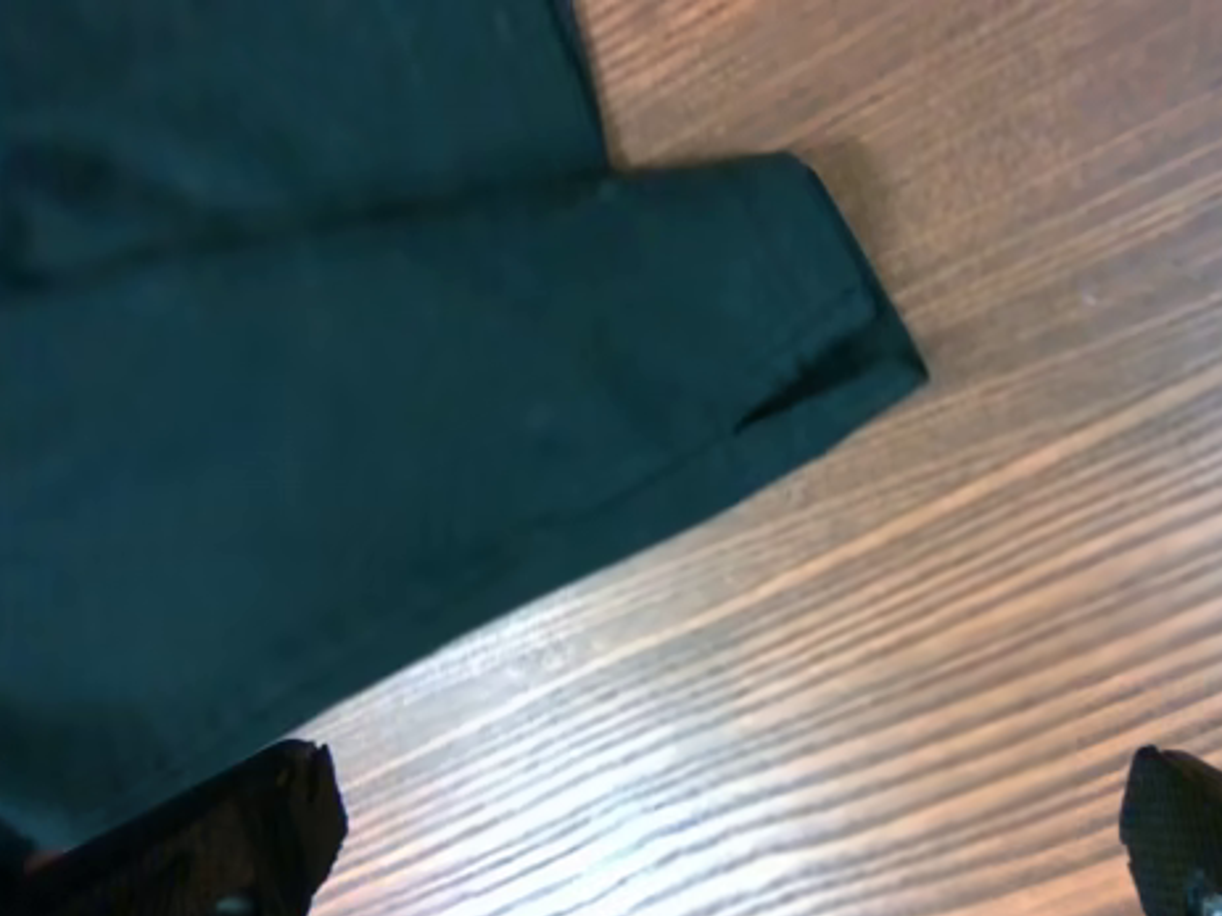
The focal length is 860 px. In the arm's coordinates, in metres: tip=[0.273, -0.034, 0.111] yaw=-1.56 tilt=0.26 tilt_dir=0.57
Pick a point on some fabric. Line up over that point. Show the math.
Fabric: at (344, 365)
Spot straight below the gripper: (803, 506)
Offset right in the image ≈ -0.124 m
Offset up in the image ≈ 0.034 m
Image right, in the arm's axes = (cos(yaw), sin(yaw)) = (cos(-1.56), sin(-1.56)) = (0.011, -1.000)
Image up, in the arm's axes = (-sin(yaw), cos(yaw)) = (1.000, 0.011)
Move = offset right × image right + offset up × image up = -0.124 × (0.011, -1.000) + 0.034 × (1.000, 0.011) = (0.033, 0.124) m
New position = tip + move = (0.273, -0.034) + (0.033, 0.124) = (0.306, 0.090) m
Length of the move = √(0.033² + 0.124²) = 0.128 m
Already lined up (within 0.02 m)? 0.128 ≥ 0.02, so no
